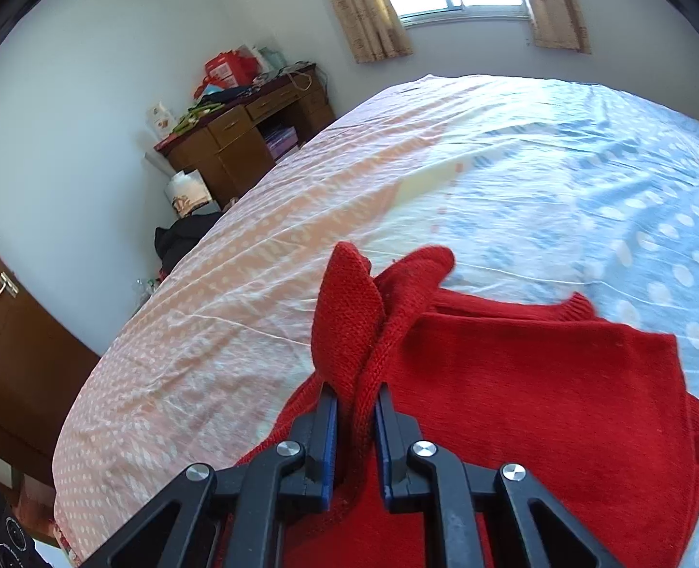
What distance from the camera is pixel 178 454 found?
0.213 meters

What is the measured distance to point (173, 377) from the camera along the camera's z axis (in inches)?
10.68

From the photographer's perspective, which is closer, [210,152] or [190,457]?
[190,457]

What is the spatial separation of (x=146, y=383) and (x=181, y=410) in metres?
0.084

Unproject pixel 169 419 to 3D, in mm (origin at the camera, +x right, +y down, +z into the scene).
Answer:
(-186, 133, 241)

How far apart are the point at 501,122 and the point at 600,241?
0.372m

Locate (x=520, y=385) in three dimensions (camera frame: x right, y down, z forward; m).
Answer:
(0.107, 0.060, 0.156)

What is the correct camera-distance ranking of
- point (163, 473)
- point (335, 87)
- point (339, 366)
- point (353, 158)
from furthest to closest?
point (335, 87) → point (353, 158) → point (163, 473) → point (339, 366)

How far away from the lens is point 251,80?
1738mm

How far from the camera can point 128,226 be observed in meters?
1.473

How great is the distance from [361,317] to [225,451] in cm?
18.8

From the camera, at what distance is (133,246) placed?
1.521 meters

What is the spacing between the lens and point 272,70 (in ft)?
5.931

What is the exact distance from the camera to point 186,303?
0.348m

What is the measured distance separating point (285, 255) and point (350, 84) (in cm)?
212.4

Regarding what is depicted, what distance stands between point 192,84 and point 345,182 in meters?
2.098

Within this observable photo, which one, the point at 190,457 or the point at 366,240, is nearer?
the point at 190,457

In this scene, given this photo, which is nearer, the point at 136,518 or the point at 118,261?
the point at 136,518

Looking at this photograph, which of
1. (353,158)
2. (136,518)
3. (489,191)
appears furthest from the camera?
(353,158)

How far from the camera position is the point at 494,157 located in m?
0.371

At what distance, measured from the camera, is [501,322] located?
18.7 centimetres

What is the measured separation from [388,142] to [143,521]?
56.6 cm

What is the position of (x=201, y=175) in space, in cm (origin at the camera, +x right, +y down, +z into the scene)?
(-89.2, -67.9, 157.9)
